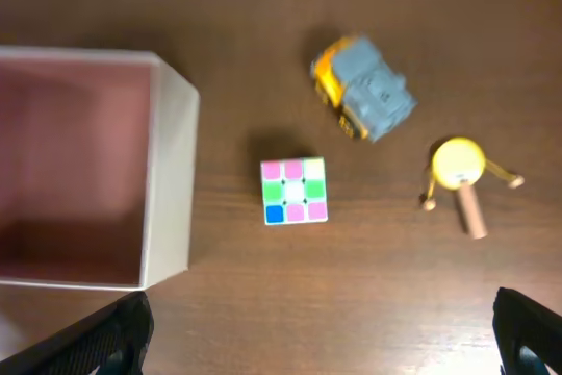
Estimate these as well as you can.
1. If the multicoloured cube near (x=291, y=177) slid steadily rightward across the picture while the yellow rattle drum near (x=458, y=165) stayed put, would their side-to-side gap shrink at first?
Yes
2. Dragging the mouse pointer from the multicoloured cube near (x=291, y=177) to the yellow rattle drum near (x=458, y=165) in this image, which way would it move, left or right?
Right
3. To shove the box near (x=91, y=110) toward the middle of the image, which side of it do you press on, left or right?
Left
